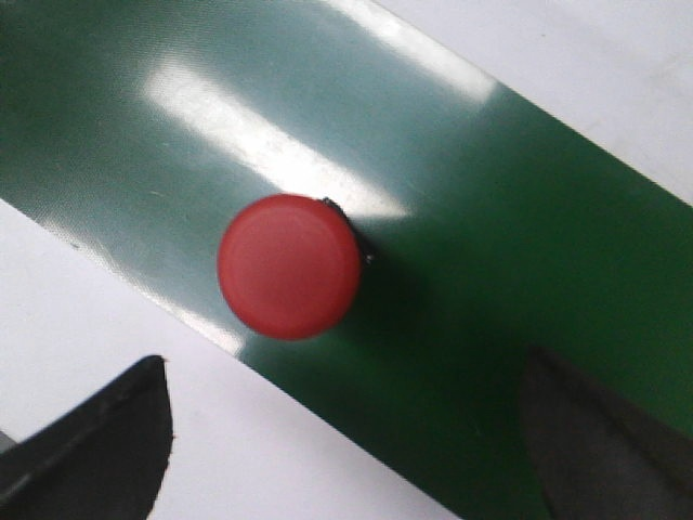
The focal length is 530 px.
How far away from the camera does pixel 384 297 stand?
0.21 metres

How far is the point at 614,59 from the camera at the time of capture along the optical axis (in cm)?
27.4

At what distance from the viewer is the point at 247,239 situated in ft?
0.38

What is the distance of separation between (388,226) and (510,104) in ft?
0.22

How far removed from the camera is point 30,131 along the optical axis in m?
0.22

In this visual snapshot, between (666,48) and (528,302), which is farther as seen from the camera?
(666,48)

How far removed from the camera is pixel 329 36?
0.688 feet

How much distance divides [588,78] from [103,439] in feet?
0.90

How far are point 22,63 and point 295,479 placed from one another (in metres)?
0.23

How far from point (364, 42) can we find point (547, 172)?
0.285 feet

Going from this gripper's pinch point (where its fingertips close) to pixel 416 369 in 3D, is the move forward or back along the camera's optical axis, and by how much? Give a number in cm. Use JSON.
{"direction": "forward", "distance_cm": 9.3}

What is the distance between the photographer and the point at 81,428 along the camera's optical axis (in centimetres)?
8.4

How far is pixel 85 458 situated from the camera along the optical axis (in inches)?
3.14

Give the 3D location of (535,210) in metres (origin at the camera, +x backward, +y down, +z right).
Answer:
(-0.206, -0.014, 0.074)

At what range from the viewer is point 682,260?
0.20m

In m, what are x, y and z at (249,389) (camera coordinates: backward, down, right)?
(-0.287, 0.076, -0.050)

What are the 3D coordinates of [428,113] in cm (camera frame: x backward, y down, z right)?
(-20.8, -5.2, 3.3)

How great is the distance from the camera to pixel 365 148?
0.21m

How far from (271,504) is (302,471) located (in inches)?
0.95

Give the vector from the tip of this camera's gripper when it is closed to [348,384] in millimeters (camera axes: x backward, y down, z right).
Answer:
(-95, 22, -1)

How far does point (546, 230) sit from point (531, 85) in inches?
4.12

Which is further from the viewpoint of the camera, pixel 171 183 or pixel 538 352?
pixel 171 183

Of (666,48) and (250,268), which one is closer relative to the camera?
(250,268)

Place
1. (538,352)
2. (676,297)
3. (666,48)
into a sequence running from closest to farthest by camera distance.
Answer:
(538,352) → (676,297) → (666,48)

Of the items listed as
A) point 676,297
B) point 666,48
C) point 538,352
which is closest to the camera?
point 538,352

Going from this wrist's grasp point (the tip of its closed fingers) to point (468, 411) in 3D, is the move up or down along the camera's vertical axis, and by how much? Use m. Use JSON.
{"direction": "down", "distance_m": 0.032}

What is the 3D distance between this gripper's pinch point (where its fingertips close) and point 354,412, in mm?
100
